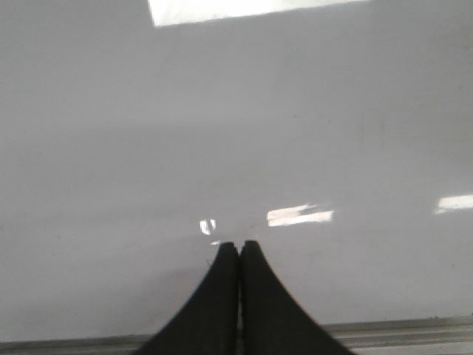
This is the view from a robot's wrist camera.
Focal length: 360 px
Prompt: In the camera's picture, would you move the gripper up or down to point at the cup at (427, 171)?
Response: I can't spot any cup.

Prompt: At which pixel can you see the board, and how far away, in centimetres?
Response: (222, 133), 15 cm

